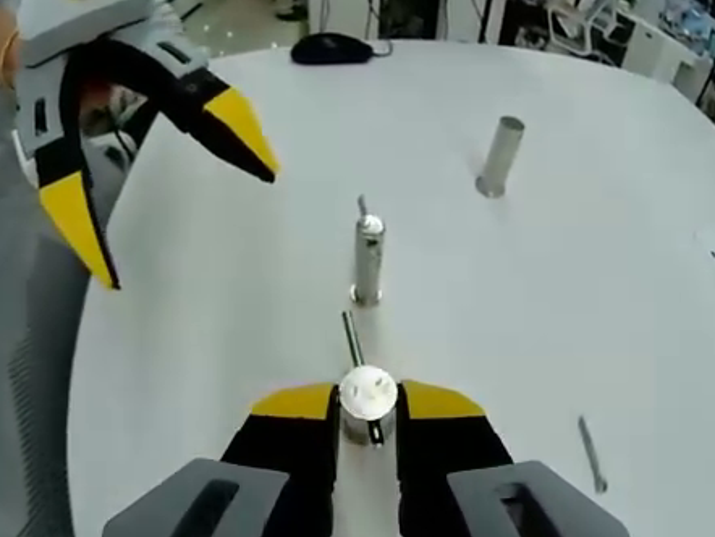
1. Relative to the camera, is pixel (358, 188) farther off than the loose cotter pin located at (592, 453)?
yes
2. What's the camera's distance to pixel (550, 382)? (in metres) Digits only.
0.170
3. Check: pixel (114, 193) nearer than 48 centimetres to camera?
yes
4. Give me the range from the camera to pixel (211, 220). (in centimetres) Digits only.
23.6
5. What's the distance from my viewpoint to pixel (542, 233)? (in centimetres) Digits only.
23.3
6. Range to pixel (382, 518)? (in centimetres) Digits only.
13.4
